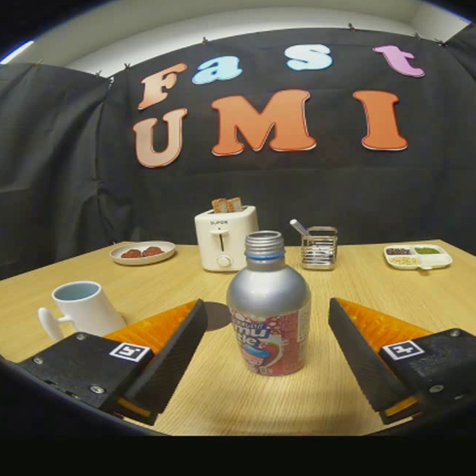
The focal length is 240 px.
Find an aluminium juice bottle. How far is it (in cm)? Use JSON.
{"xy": [268, 307], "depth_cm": 17.5}
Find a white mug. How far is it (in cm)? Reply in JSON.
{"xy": [82, 307], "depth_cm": 19.8}
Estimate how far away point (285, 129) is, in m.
0.822
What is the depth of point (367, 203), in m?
0.818
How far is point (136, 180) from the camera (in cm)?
99.6
